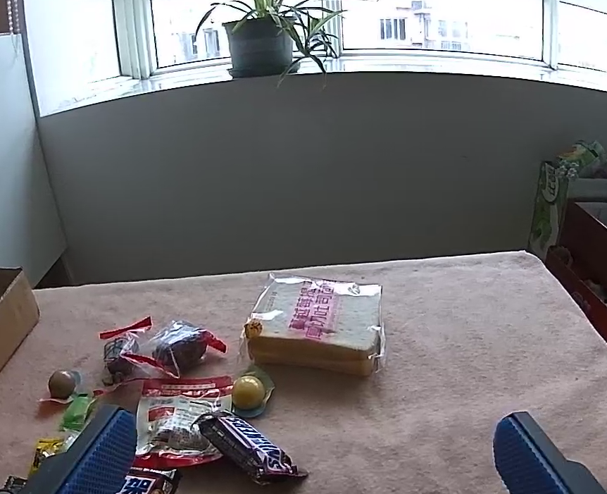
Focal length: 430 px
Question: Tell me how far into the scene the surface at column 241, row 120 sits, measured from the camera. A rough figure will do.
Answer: 32 inches

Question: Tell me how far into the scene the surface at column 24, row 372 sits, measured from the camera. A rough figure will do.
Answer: 14 inches

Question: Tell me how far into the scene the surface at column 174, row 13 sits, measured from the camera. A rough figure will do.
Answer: 54 inches

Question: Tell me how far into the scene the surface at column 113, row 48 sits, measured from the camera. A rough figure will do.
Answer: 51 inches

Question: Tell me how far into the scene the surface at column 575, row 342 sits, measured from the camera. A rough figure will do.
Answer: 13 inches

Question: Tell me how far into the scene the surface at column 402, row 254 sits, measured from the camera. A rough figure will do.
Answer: 37 inches

